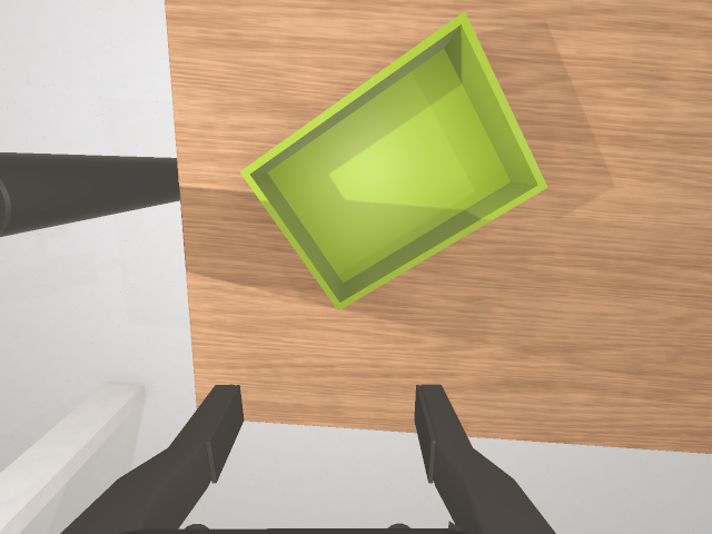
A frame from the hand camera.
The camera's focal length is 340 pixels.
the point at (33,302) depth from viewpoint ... 1.38 m
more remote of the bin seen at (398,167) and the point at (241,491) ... The point at (241,491)
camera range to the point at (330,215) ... 0.36 m
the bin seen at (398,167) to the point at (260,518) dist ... 1.99 m
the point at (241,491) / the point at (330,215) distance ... 1.80 m
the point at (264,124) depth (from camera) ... 0.34 m
